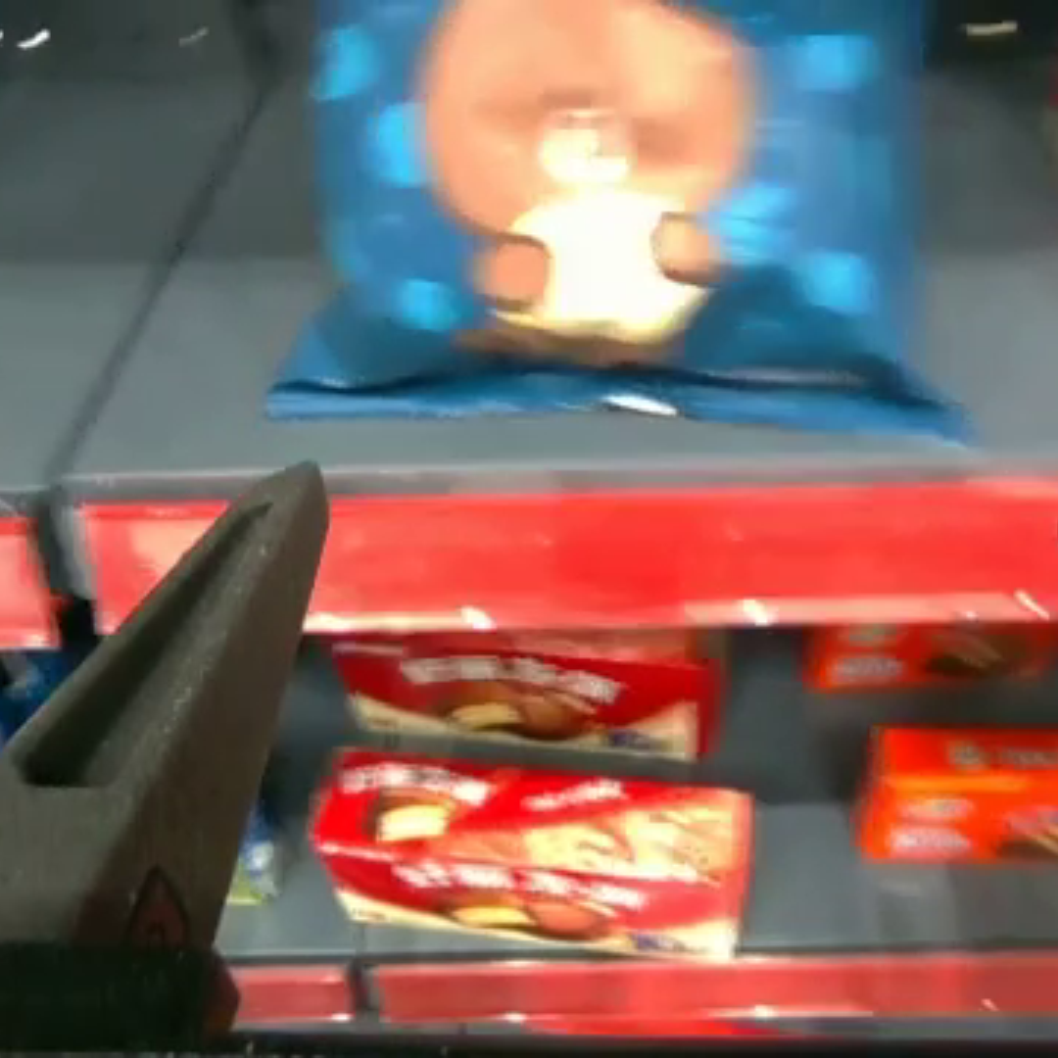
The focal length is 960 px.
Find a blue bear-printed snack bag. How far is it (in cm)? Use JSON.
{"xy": [615, 166], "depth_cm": 25.2}
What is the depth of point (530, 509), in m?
0.284
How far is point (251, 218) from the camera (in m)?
0.377
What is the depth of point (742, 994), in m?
0.615
